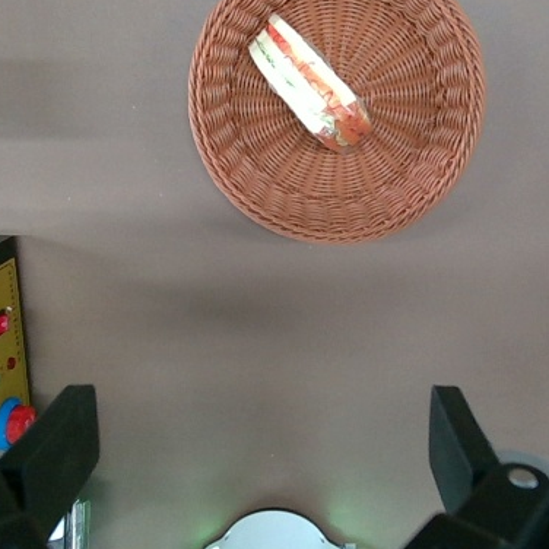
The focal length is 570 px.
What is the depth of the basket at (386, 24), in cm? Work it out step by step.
Real size ≈ 29.0 cm
Edges: (190, 92), (484, 92)
Apparent size = 484 − 190 = 294 px
Distance from the camera = focal length × real size ÷ apparent size = 570 × 29.0 ÷ 294 = 56.2 cm
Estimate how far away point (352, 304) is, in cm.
66.9
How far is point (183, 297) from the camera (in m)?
0.669
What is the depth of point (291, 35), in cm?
56.2
